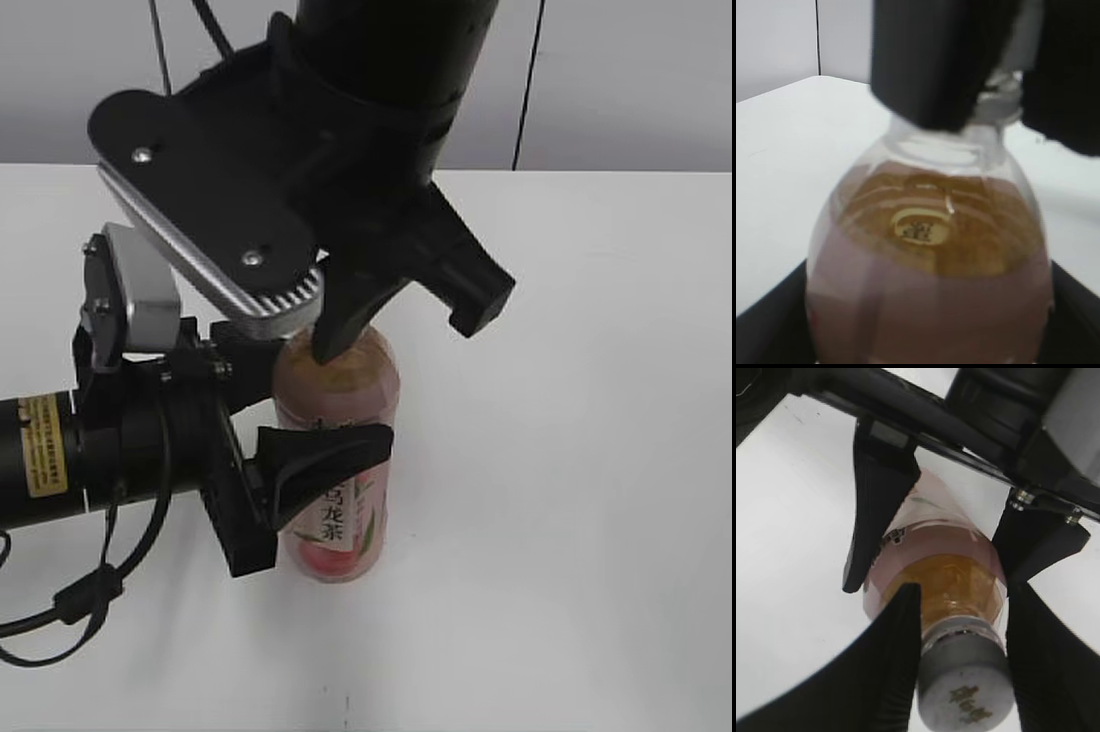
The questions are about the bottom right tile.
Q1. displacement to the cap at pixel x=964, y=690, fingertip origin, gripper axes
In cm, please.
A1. The move is 0.1 cm left, 0.4 cm down and 2.7 cm back.

